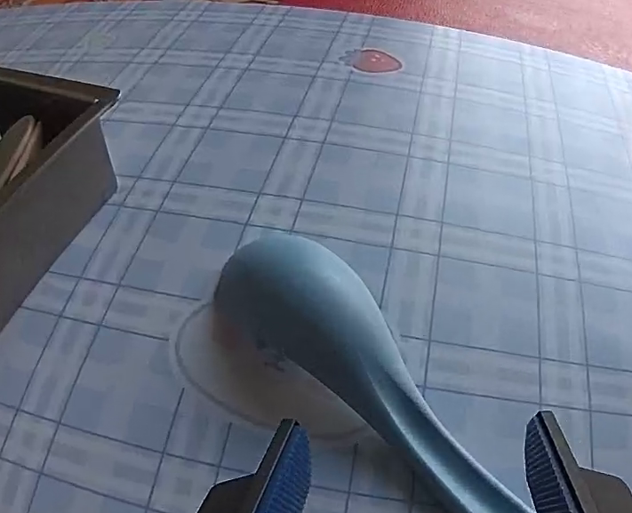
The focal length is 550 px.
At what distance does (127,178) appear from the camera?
21.0cm

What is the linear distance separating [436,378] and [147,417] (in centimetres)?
8.4

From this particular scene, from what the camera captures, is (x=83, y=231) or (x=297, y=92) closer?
(x=83, y=231)

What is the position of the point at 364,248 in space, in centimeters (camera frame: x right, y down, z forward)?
(1.6, -0.3, 18.5)

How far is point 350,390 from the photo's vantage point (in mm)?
140

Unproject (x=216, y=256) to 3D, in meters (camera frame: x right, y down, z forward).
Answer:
(-0.034, 0.000, 0.183)

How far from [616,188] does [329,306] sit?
146 mm

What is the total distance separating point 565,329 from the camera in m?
0.162

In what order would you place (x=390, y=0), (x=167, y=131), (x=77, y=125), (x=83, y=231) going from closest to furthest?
1. (x=77, y=125)
2. (x=83, y=231)
3. (x=167, y=131)
4. (x=390, y=0)

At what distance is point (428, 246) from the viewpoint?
185mm

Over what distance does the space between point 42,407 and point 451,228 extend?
0.488 feet

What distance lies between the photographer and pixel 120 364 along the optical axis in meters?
0.156

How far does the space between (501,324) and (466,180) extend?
0.221 feet

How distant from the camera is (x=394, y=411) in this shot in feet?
0.444

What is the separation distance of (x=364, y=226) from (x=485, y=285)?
4.7cm

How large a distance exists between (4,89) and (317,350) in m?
0.172

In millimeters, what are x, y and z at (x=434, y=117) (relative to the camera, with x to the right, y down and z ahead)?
(51, -62, 235)

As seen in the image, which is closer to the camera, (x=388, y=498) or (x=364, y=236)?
(x=388, y=498)

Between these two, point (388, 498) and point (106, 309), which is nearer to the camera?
point (388, 498)

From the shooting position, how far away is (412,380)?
0.466 ft

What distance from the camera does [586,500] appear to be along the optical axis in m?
0.075

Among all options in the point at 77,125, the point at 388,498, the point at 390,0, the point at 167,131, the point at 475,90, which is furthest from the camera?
the point at 390,0

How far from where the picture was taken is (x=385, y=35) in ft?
0.944
